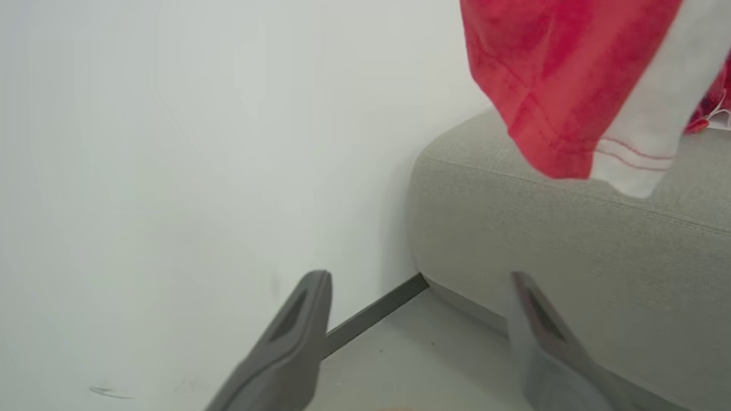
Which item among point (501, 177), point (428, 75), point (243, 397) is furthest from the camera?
point (428, 75)

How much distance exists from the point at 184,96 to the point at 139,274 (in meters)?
0.223

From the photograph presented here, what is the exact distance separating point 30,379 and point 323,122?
468mm

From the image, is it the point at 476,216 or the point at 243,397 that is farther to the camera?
the point at 476,216

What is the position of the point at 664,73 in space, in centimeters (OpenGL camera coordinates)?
(8.3, 3.7, -11.0)

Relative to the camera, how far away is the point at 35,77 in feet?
1.488

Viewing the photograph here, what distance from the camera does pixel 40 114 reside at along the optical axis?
1.520 ft

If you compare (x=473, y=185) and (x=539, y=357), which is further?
(x=473, y=185)

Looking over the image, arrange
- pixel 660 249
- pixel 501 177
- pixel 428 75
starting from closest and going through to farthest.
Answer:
pixel 660 249 → pixel 501 177 → pixel 428 75

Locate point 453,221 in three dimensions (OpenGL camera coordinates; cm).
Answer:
(12.9, -2.4, -62.0)

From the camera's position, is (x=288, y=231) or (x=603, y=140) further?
(x=288, y=231)

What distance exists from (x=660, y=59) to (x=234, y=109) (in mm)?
524

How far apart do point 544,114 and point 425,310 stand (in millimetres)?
714

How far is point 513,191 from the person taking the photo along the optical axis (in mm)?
520

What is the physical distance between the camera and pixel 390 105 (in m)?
0.692

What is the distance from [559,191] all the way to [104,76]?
508 millimetres

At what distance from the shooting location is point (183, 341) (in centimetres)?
61.2

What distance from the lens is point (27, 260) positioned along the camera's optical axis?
49.0cm

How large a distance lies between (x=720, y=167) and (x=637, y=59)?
39.5cm

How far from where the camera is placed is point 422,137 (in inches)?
29.48

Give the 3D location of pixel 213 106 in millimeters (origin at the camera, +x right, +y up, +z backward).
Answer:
(-181, 120, -552)

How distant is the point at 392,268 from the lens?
0.802 meters

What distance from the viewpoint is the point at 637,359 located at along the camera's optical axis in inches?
17.22
